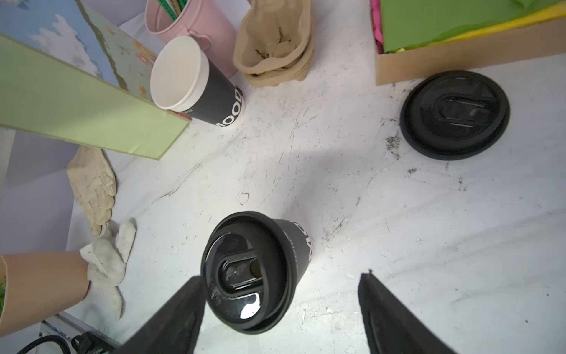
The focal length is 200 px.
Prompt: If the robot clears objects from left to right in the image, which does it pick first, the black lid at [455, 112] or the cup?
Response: the cup

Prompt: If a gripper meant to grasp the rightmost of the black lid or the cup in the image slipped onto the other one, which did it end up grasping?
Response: the cup

